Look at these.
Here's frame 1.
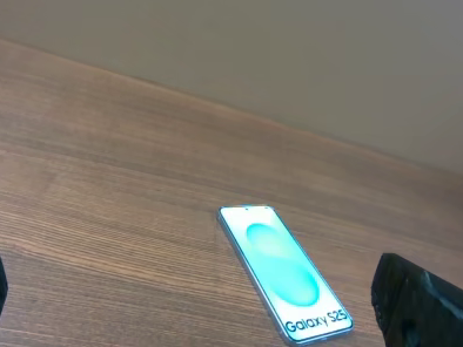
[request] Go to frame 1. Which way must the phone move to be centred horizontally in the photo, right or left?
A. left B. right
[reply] A
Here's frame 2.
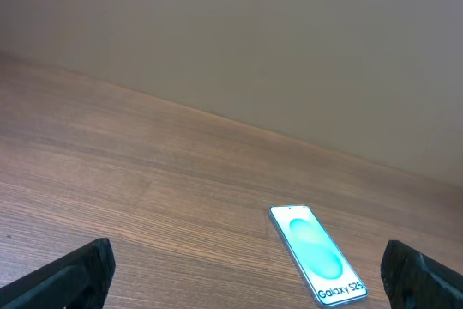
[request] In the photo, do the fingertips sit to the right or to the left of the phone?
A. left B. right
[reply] A
